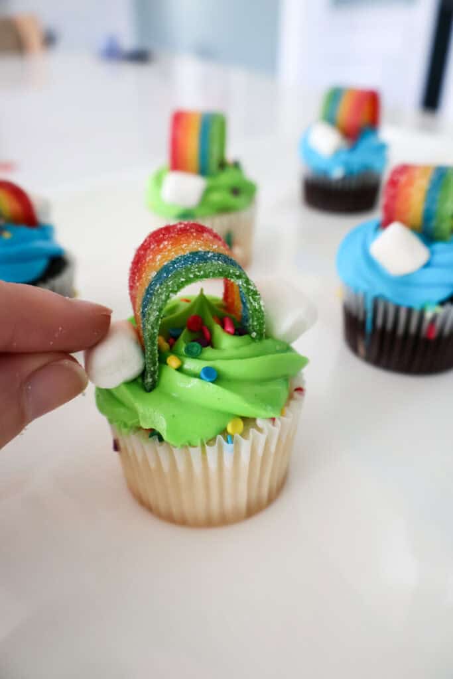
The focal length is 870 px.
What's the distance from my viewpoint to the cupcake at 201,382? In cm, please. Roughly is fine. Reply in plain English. That's 32 cm.
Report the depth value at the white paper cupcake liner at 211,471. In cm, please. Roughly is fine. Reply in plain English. Roughly 33 cm.
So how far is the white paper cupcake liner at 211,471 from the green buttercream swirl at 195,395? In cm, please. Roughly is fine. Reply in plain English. I get 3 cm.
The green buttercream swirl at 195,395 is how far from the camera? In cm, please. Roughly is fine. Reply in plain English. That's 32 cm.
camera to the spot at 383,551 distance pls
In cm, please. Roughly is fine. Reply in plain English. About 33 cm from the camera.
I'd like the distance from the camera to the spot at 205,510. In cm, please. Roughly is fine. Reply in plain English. 34 cm from the camera.
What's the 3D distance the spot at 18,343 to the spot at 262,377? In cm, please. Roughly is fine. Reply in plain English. My estimate is 9 cm.
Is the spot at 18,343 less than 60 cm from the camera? yes
